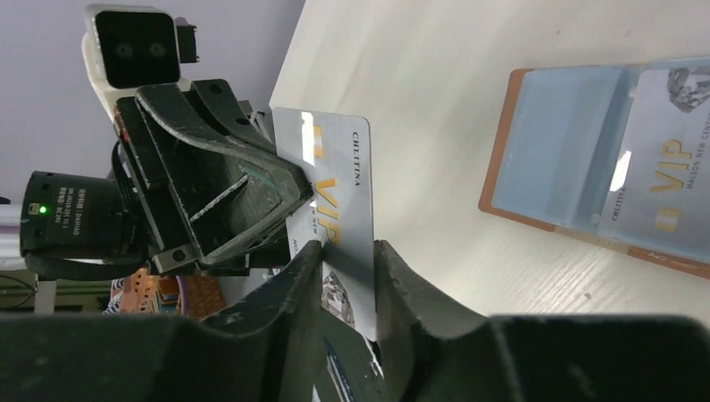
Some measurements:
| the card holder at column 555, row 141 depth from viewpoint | 23.7 cm |
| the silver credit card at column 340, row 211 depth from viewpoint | 13.5 cm |
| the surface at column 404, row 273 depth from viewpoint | 10.5 cm |
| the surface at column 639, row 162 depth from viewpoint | 19.7 cm |
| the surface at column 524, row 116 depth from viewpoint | 25.6 cm |
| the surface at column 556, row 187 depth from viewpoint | 23.3 cm |
